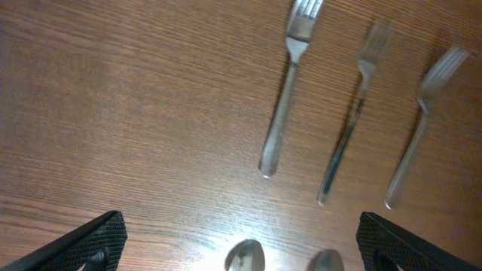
Work out where to send the fingers, relative to themselves, to reach the fork at (440, 72). Report lengths in mm.
Answer:
222 right, 22 up, 202 forward
